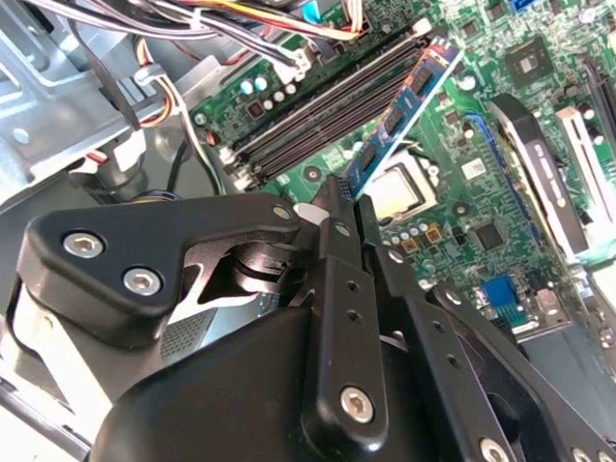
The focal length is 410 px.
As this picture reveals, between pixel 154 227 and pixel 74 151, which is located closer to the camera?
pixel 154 227

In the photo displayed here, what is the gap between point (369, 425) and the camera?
0.208 ft

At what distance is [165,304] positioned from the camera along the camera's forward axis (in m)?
0.07

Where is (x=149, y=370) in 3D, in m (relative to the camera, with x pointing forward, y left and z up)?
(0.074, 0.028, -0.025)

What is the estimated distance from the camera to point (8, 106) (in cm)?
17.0

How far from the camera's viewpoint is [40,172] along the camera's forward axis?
167 millimetres

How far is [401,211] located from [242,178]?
112 millimetres

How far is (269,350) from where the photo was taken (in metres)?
0.08

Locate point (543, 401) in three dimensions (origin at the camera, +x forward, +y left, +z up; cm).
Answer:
(9.1, -5.3, -3.8)

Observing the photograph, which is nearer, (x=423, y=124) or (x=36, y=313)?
(x=36, y=313)

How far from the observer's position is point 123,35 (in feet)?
0.71

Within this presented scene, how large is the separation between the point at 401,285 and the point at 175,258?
62 millimetres

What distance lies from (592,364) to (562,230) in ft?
0.32

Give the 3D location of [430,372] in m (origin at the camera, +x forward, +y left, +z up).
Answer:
(0.081, -0.024, -0.028)

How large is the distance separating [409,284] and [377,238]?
0.03m

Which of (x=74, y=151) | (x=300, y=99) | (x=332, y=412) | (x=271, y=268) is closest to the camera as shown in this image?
(x=332, y=412)

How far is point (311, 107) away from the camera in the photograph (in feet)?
0.84

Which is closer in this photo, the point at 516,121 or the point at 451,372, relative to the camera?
the point at 451,372

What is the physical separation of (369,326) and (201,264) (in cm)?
4.2

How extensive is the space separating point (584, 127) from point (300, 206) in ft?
0.63

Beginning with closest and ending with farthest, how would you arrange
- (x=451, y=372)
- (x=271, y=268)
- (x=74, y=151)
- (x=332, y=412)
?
(x=332, y=412), (x=451, y=372), (x=271, y=268), (x=74, y=151)

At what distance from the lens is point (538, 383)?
9.8 centimetres

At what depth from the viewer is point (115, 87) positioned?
21.0cm
